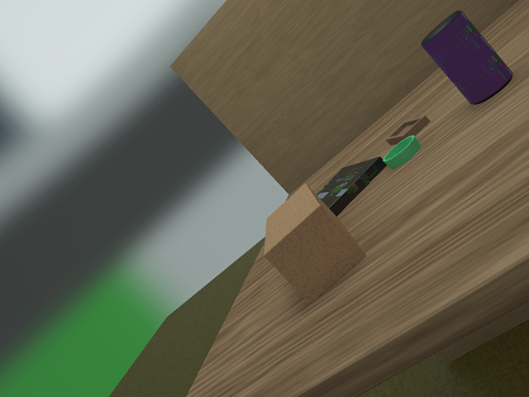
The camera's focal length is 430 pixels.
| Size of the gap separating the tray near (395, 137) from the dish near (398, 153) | 4.1 centimetres |
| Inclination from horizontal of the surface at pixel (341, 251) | 90° |
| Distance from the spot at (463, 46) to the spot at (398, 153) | 16.9 centimetres |
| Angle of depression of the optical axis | 6° |
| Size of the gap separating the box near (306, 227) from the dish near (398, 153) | 11.6 centimetres |
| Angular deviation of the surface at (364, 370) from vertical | 0° |
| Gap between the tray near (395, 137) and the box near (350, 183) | 5.9 centimetres |
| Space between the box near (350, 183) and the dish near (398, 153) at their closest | 1.7 centimetres |
